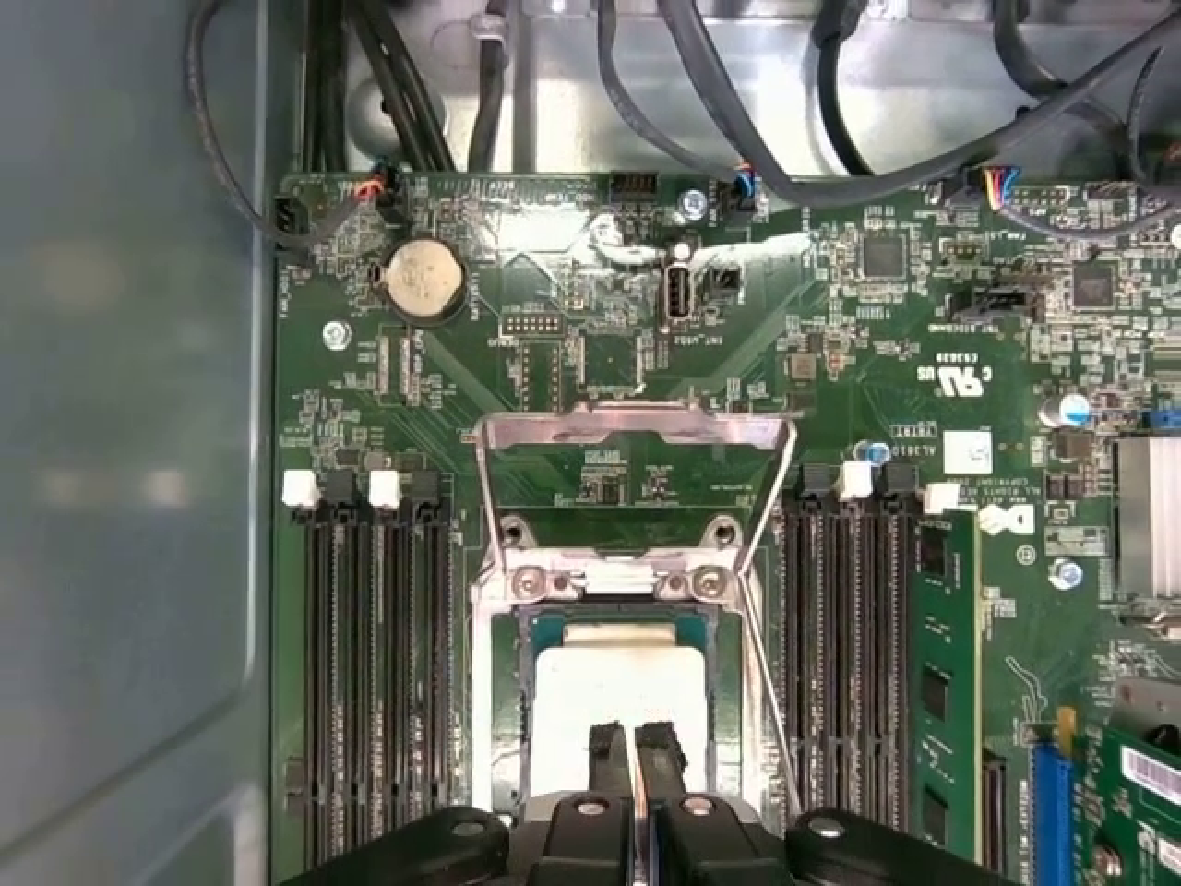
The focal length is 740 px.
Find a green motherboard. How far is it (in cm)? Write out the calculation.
Pixel: (462, 377)
Edges: (275, 526), (1118, 530)
Span in pixels = √((1118 - 275)² + (530 - 526)²) = 843 px
Actual span ≈ 22.5 cm
Distance = focal length · actual span / span in pixels = 740 · 22.5 / 843 = 19.8 cm
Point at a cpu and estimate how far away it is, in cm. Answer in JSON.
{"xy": [620, 669], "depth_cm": 18.3}
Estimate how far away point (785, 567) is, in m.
0.192
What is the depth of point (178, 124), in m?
0.149
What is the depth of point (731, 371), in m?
0.195
